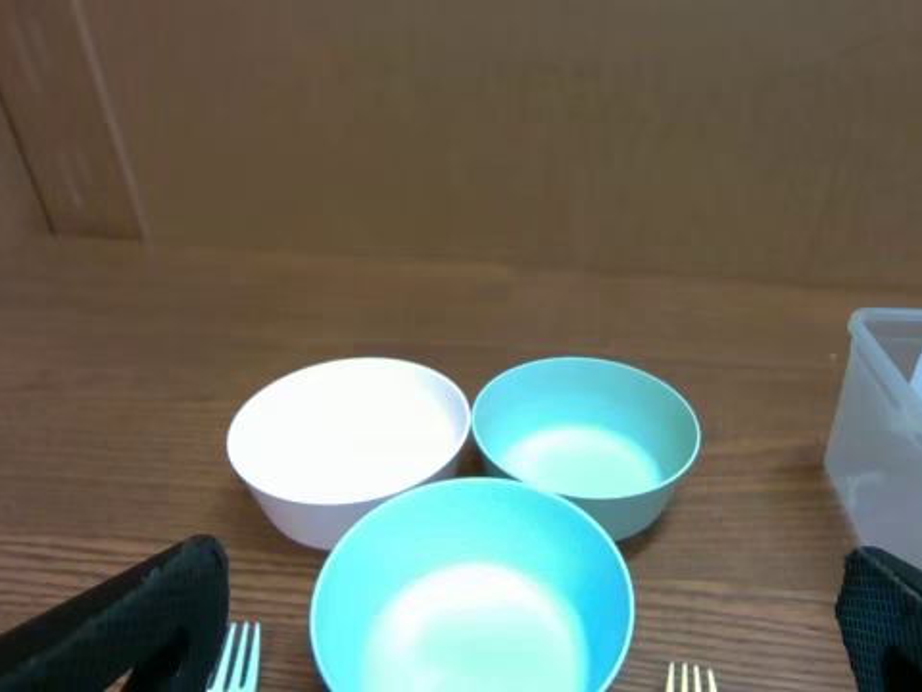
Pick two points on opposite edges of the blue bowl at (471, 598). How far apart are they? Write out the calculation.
True size: about 11.9 cm
Edge pixels: (315, 585), (630, 585)
Size in pixels = 630 - 315 = 315 px
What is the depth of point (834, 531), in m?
0.333
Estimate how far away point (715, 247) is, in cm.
60.1
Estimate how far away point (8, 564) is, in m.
0.291
